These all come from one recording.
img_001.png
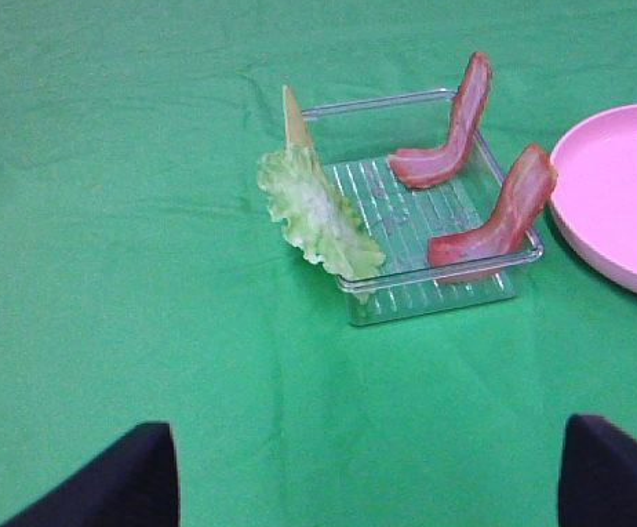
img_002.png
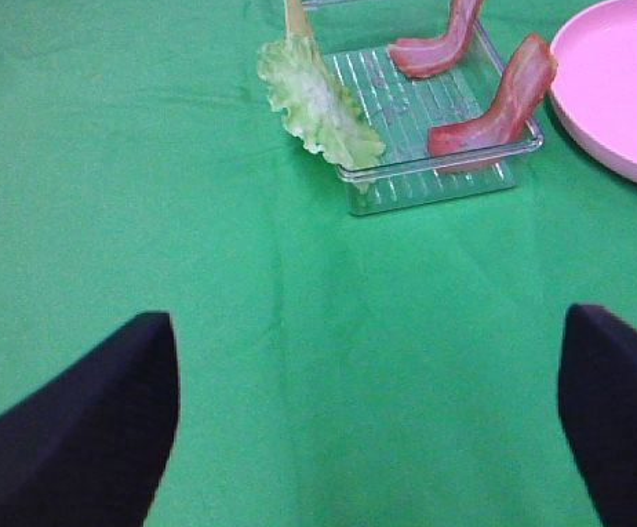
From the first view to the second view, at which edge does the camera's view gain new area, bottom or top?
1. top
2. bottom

2

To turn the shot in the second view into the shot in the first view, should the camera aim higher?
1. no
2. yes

2

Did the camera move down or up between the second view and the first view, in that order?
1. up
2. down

1

